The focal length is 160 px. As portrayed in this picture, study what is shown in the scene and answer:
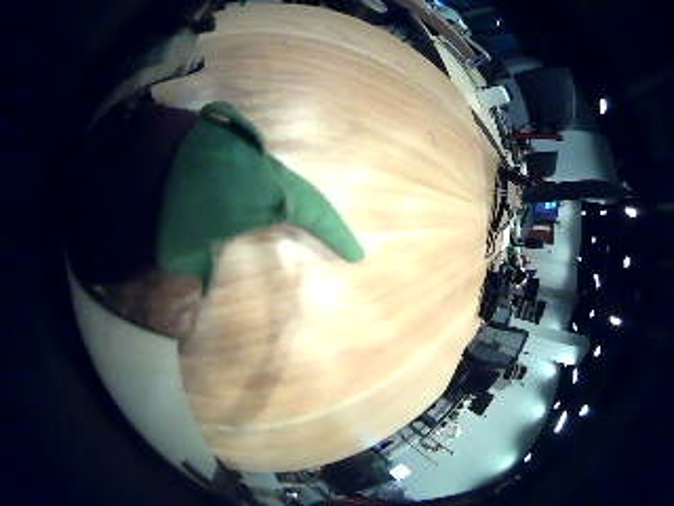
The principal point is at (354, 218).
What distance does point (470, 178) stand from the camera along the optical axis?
0.627ft

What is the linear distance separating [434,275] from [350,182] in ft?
0.412

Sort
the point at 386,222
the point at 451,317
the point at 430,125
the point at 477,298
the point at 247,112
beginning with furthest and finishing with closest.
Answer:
1. the point at 477,298
2. the point at 451,317
3. the point at 430,125
4. the point at 386,222
5. the point at 247,112

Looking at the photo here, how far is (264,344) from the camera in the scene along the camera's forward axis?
0.231 feet

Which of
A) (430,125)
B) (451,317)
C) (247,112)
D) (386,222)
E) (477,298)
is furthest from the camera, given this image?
(477,298)

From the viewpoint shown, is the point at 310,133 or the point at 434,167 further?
the point at 434,167

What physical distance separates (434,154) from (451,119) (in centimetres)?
9.8

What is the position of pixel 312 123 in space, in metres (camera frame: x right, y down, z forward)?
(-0.024, -0.063, 0.080)

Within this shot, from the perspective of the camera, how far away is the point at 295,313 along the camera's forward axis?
8.0cm

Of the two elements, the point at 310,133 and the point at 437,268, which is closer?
the point at 310,133

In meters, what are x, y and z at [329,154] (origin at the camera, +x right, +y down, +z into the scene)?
(-0.014, -0.044, 0.086)

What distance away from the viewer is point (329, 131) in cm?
8.5

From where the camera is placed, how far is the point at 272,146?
0.070 metres

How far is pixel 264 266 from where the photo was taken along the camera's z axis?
0.072m

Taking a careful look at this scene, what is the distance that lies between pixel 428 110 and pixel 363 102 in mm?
95

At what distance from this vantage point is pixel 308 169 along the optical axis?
0.081 meters

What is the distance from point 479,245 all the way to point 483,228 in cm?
3.6

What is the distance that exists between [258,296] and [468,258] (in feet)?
0.820

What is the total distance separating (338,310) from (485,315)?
592mm

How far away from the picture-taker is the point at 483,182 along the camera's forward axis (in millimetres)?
227

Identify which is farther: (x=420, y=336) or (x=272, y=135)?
(x=420, y=336)

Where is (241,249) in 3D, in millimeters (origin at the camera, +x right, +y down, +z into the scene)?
(-55, 10, 66)

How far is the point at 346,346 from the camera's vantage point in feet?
0.322
